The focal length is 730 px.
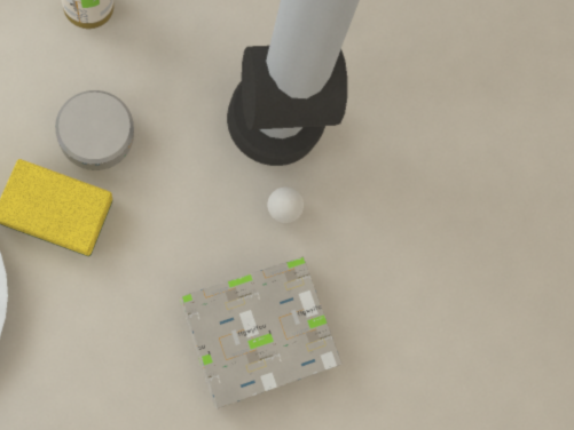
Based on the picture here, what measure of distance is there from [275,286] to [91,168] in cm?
24.0

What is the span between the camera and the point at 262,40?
869 mm

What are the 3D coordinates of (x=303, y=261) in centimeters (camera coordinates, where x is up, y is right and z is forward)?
(-5.0, 1.7, 78.8)

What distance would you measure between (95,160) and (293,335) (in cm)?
28.1

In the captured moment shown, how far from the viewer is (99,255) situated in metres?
0.778

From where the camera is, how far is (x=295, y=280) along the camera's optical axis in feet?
2.564

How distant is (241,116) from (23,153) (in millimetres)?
247

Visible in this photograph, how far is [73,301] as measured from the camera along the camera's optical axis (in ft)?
2.504

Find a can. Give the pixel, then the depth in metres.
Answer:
[94,129], 0.771 metres

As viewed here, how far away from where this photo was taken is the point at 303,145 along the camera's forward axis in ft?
2.667

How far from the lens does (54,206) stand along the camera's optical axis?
749mm

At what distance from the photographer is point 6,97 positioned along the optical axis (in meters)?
0.794

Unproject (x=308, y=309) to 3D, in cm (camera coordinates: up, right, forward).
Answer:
(-10.0, 2.2, 77.8)

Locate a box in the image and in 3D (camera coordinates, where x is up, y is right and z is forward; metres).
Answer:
(259, 332), at (-0.122, -0.029, 0.763)

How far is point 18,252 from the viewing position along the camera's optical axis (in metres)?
0.762
